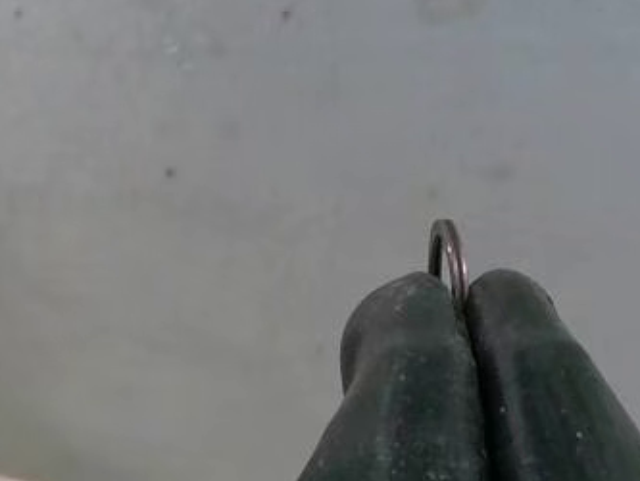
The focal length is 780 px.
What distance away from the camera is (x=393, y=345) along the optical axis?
73mm

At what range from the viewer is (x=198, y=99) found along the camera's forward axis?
0.887m

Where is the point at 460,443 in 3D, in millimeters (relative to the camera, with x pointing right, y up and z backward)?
(11, -16, -61)

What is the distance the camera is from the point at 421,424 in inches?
2.46

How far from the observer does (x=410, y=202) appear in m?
0.807

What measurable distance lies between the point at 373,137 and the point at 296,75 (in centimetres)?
10.4

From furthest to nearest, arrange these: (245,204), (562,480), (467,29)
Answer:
(245,204) > (467,29) > (562,480)

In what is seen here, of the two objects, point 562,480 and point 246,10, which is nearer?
point 562,480

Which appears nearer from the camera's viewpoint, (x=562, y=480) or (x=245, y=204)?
(x=562, y=480)

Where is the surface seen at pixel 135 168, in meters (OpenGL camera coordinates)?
(-0.216, 0.085, -0.956)

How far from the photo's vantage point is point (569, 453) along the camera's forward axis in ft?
0.194

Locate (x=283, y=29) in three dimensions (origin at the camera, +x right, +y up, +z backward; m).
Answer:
(-0.035, 0.216, -0.819)

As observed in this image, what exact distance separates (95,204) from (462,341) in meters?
0.972

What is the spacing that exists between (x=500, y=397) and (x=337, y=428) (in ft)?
0.048

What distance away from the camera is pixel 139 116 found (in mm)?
930

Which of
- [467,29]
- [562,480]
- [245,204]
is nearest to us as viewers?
[562,480]

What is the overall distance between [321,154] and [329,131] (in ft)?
0.089

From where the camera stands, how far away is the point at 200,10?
2.809 ft

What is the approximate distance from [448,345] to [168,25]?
859 millimetres

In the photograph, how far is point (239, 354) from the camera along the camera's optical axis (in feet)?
3.193

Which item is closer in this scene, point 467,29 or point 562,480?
point 562,480

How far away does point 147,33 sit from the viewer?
89.2 cm

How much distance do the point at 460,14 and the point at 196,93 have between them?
1.036 ft
